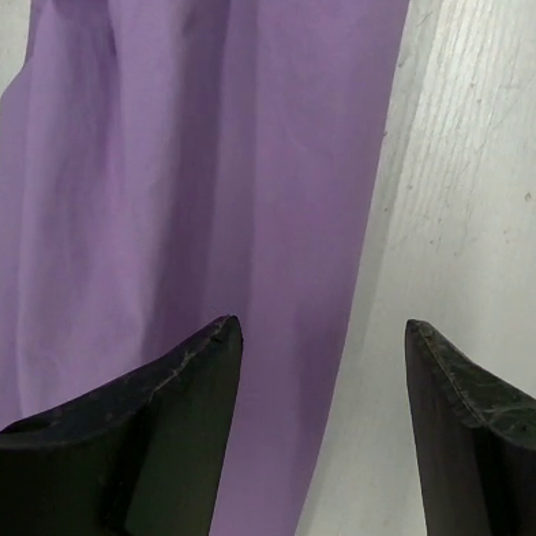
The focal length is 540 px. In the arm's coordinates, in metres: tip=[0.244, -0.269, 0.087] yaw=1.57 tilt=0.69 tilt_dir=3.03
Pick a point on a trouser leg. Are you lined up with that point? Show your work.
Trouser leg: pixel (188, 145)
Going straight down, the gripper lands at: (313, 282)
Offset right in the image ≈ -0.045 m
Offset up in the image ≈ 0.053 m
Image right, in the arm's axes = (cos(yaw), sin(yaw)) = (cos(1.57), sin(1.57)) = (0.001, 1.000)
Image up, in the arm's axes = (-sin(yaw), cos(yaw)) = (-1.000, 0.001)
Move = offset right × image right + offset up × image up = -0.045 × (0.001, 1.000) + 0.053 × (-1.000, 0.001) = (-0.053, -0.045) m
Goal = tip + move = (0.244, -0.269) + (-0.053, -0.045) = (0.191, -0.314) m
Length of the move = √((-0.053)² + (-0.045)²) = 0.070 m
Lined up (within 0.02 m)? 0.070 ≥ 0.02, so no
